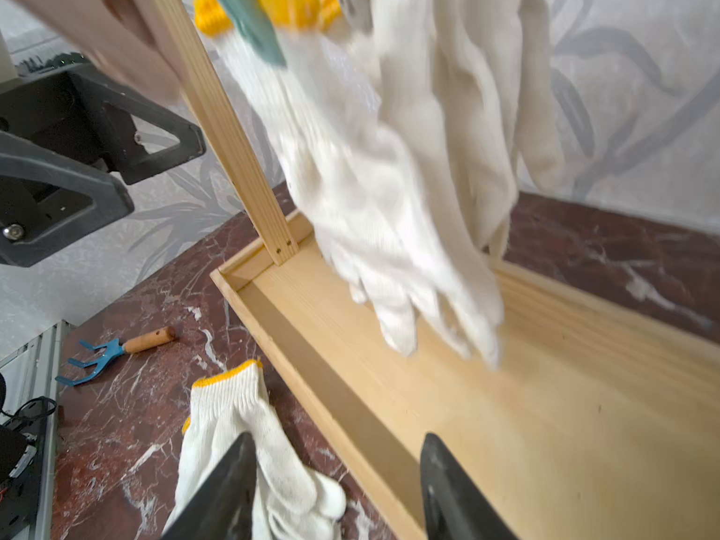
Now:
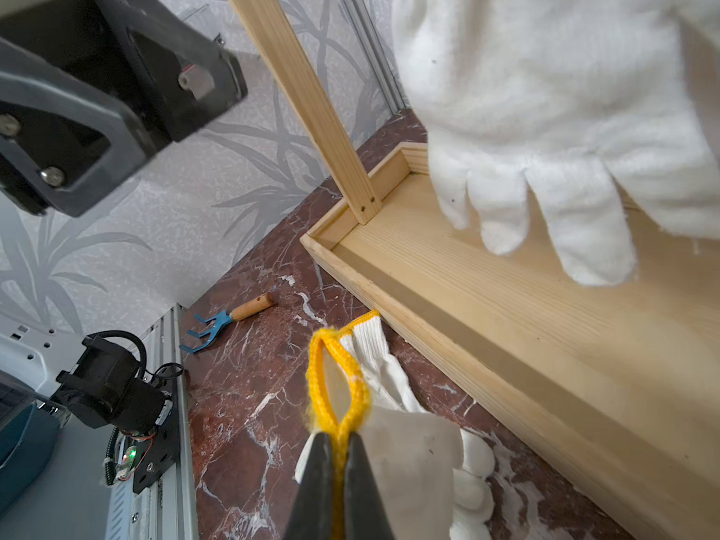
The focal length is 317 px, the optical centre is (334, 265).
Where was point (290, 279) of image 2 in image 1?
[197, 312]
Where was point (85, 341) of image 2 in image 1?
out of view
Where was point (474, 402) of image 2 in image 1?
[347, 470]
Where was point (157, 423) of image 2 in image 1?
[11, 475]
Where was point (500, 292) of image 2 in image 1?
[384, 361]
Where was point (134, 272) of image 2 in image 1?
[7, 282]
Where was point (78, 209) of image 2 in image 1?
moved
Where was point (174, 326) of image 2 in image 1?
[54, 348]
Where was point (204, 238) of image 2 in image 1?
[104, 250]
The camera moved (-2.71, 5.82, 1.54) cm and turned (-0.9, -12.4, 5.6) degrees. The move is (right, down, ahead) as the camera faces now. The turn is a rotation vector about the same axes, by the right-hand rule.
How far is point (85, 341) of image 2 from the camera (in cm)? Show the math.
In image 1: out of view, so can't triangulate
Depth by eye: about 42.6 cm
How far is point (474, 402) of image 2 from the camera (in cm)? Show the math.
In image 1: (347, 470)
Lens distortion: small, but non-square pixels can throw off triangulation
Depth by eye: about 26.7 cm
